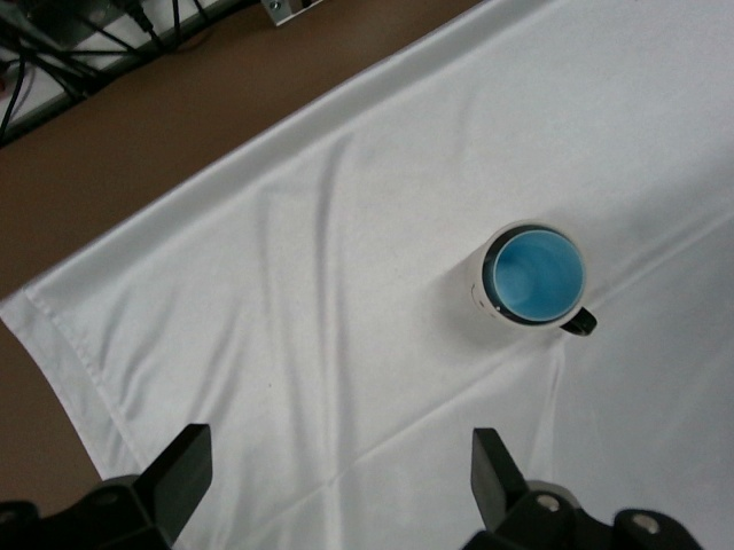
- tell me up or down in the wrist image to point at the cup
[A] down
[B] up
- B
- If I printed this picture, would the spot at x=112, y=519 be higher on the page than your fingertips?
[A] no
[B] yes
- A
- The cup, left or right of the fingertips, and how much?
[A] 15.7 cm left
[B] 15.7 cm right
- B
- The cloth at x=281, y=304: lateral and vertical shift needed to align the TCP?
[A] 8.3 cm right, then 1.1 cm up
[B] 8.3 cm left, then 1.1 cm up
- B
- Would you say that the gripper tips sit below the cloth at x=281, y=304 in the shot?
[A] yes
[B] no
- A
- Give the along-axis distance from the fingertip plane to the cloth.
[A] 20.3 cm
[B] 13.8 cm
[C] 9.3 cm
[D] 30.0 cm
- D
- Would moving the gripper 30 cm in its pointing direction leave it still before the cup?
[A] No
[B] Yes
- A
